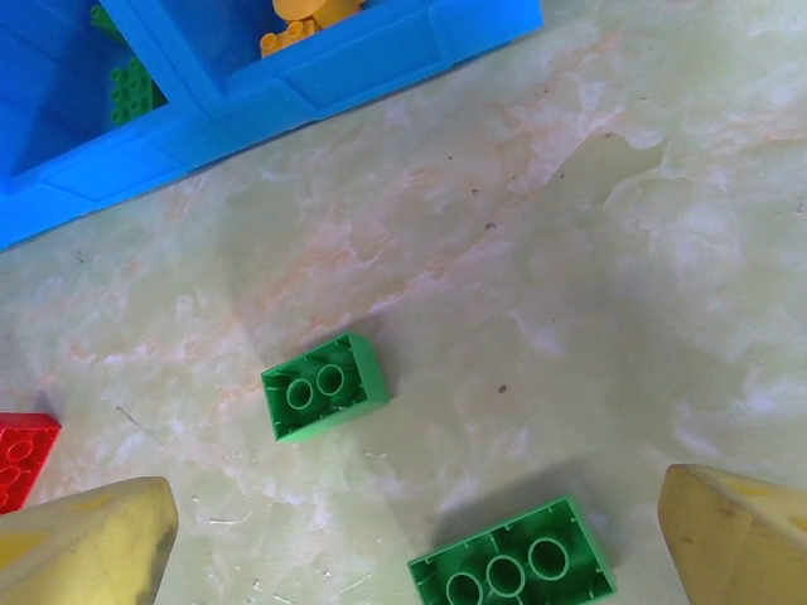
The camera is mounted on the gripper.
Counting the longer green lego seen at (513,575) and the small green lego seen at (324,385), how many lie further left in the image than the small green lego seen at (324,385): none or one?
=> none
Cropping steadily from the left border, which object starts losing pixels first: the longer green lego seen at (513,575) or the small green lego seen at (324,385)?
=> the small green lego
